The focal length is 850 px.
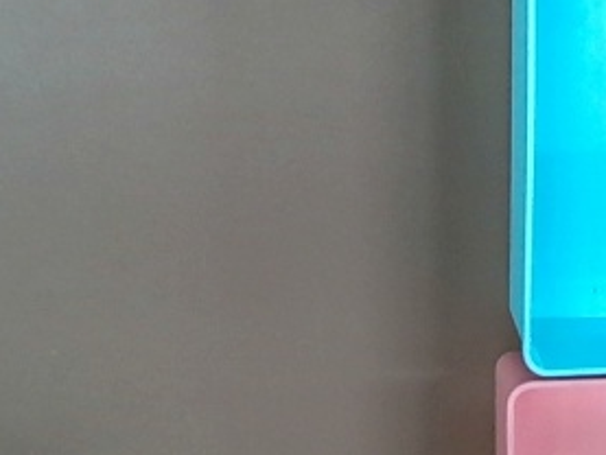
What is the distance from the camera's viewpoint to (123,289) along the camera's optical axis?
1.935 ft

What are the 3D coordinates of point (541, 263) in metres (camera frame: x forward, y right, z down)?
(0.575, 0.164, 0.025)

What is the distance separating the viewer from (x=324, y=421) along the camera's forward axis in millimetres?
594

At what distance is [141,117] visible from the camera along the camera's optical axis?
57.4cm

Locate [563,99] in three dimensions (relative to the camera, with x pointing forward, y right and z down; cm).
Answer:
(56.1, 17.4, -8.5)

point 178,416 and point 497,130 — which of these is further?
point 178,416

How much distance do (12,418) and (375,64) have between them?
0.355 meters

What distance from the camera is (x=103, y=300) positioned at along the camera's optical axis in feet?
1.940

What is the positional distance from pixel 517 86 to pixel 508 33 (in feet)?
0.155

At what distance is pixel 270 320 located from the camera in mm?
587

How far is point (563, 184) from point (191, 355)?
28.1 cm

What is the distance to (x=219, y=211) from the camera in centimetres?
57.9

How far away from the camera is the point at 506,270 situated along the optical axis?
573mm

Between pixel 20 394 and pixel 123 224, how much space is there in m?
0.145

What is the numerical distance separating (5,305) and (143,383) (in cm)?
10.9

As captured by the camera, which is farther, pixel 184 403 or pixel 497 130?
pixel 184 403

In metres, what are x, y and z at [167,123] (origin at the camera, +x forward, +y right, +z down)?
(0.574, -0.089, -0.068)

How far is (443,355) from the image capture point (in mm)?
584

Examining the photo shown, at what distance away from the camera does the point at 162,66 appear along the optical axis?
56.9 cm

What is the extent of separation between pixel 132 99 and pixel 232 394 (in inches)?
8.38
